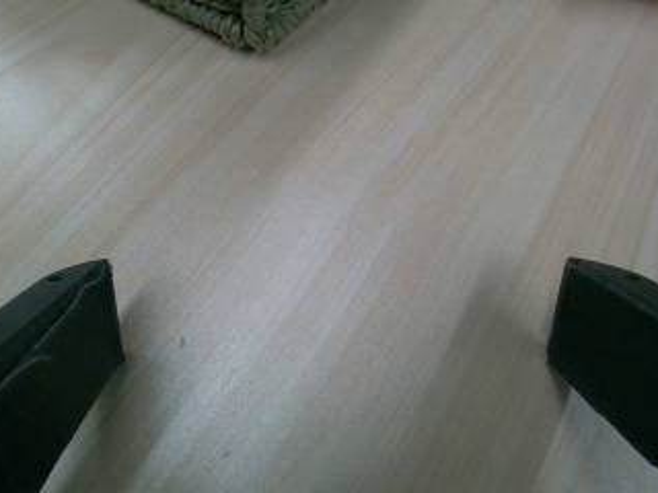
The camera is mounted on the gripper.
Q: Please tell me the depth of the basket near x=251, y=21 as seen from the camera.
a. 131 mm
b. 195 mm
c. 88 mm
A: a
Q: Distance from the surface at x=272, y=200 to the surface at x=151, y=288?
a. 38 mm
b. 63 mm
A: a
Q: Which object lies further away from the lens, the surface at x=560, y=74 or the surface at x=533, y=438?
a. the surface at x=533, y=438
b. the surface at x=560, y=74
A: b
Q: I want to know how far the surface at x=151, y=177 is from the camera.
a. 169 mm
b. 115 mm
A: b
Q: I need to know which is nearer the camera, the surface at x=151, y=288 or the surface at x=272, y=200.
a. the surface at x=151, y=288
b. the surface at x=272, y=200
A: a
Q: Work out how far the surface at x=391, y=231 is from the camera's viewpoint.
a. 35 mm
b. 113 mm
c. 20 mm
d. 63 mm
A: b
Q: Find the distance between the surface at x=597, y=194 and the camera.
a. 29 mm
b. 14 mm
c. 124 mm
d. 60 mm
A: c
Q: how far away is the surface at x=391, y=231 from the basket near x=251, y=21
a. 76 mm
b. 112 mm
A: a
